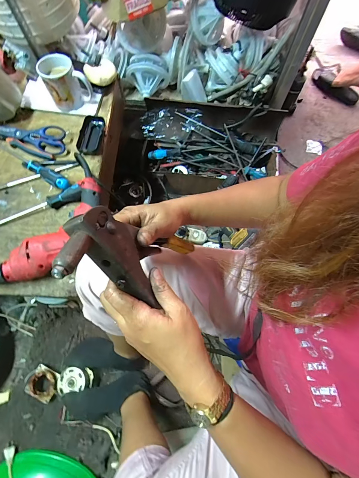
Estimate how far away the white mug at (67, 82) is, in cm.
64.9
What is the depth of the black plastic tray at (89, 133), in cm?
64.5
